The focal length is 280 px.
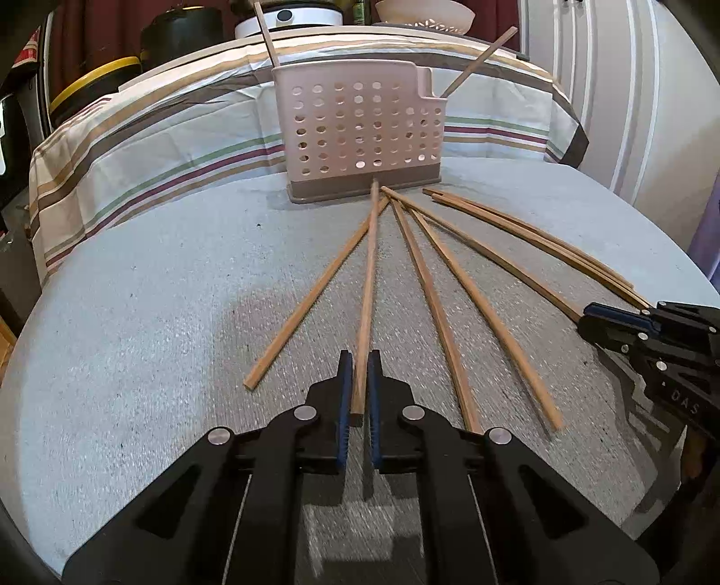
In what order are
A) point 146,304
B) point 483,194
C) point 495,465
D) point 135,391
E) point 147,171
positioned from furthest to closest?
1. point 147,171
2. point 483,194
3. point 146,304
4. point 135,391
5. point 495,465

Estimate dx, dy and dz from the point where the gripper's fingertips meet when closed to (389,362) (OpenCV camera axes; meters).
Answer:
(0.015, 0.001, 0.006)

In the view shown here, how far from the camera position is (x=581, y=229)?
235 mm

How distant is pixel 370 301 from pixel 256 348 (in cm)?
7.1

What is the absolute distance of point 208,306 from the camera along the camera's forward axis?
16.8 cm

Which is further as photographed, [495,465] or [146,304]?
[146,304]

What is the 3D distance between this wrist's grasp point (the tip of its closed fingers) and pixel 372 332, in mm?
24

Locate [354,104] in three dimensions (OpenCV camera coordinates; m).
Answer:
(-0.006, -0.177, 0.221)

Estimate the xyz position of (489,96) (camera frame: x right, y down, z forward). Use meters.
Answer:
(0.257, -0.388, 0.409)

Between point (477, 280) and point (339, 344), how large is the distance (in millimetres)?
104

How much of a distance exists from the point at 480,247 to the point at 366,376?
14.0cm

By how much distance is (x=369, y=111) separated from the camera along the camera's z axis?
0.230m

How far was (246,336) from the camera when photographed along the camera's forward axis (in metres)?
0.150

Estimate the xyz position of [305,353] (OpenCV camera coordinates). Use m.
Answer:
(-0.029, 0.033, 0.142)

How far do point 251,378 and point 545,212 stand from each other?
325 millimetres

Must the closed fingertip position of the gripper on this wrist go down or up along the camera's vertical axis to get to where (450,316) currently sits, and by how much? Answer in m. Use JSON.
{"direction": "up", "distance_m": 0.020}

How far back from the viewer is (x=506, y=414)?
111 millimetres

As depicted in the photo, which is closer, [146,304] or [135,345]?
[135,345]

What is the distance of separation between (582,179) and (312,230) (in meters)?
0.524

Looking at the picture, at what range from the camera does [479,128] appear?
0.453m

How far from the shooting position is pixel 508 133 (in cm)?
45.9

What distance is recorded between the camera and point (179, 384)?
125 mm

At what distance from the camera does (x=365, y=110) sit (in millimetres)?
229

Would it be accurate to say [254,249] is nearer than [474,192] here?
Yes

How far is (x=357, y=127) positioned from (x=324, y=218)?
0.100 metres

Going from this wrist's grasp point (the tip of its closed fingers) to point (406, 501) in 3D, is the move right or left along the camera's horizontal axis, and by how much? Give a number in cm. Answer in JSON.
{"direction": "right", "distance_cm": 1.9}

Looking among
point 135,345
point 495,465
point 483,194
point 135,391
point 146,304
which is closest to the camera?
point 495,465
